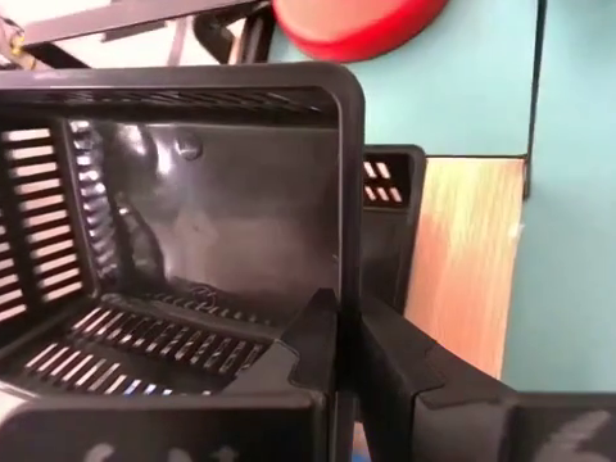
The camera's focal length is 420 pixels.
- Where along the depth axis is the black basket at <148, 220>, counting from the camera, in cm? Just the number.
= 17.5
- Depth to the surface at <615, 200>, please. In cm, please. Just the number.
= 20.6
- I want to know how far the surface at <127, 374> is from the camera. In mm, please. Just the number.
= 158
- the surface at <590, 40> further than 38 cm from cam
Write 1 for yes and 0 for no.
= 0
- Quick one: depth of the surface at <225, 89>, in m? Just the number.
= 0.091
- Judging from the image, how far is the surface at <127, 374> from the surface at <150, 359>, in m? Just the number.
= 0.010
